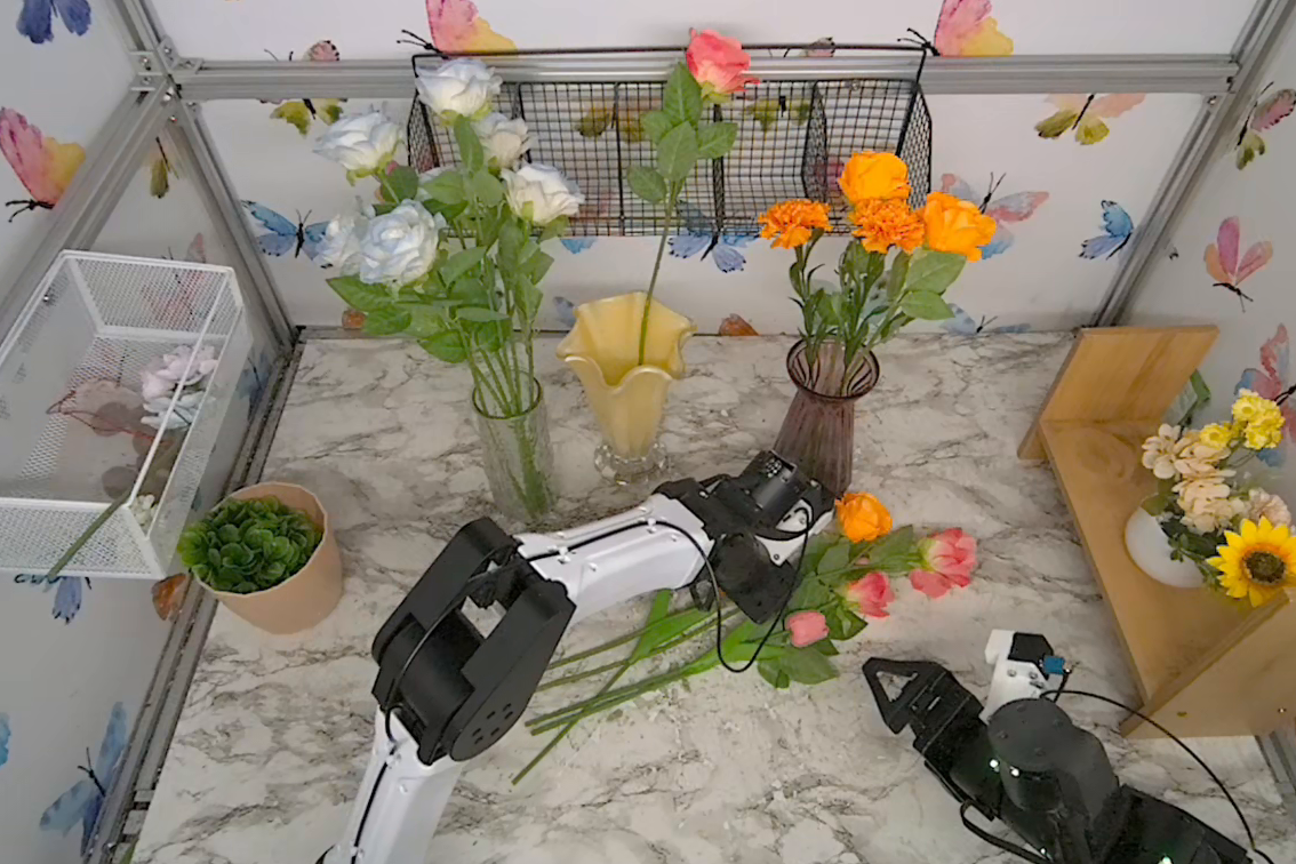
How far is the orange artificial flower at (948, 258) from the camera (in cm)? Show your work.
Edges: (930, 320), (965, 195)
Physical span ≈ 12.0 cm
Span in the image = √((965 − 930)² + (320 − 195)²) = 130 px
Focal length ≈ 860 px
Depth = focal length × physical span / span in the image = 860 × 12.0 / 130 = 79.4 cm
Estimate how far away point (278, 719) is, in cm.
88.6
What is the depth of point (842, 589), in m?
0.947
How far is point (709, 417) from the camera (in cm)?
114.4
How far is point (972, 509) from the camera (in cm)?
105.2
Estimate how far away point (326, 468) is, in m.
1.093
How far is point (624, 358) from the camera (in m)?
0.992
